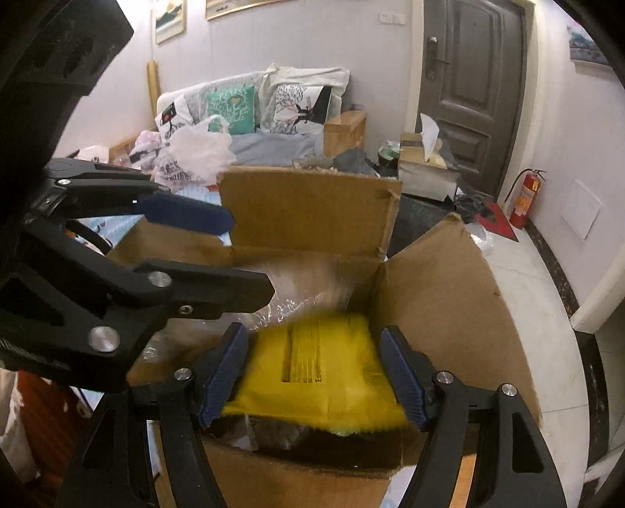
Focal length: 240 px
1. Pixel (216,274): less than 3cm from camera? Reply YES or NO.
NO
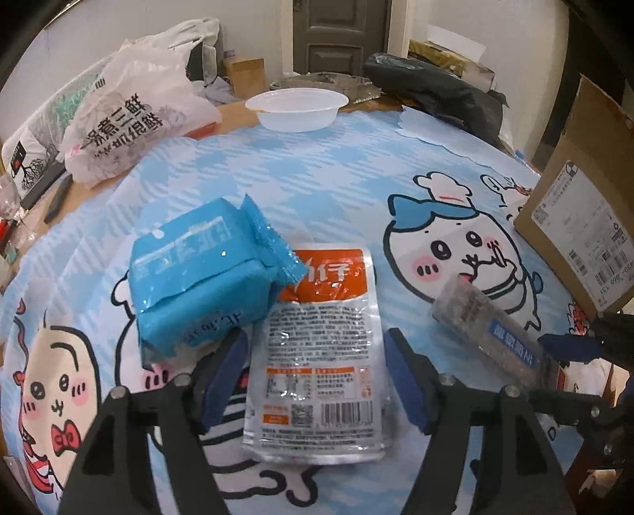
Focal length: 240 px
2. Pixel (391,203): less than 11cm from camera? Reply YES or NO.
NO
